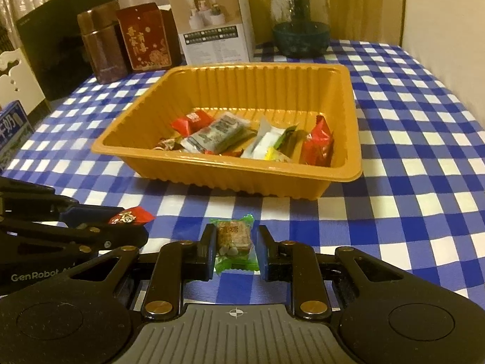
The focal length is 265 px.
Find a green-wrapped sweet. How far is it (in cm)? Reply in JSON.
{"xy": [235, 243], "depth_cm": 12.5}
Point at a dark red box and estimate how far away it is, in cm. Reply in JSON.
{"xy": [147, 36], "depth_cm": 50.5}
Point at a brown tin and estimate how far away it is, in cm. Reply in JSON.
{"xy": [102, 42], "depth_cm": 50.1}
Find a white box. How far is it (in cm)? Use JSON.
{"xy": [214, 20], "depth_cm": 44.4}
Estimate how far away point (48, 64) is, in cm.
74.7
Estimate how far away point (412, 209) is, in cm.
21.6
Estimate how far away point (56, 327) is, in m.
0.041
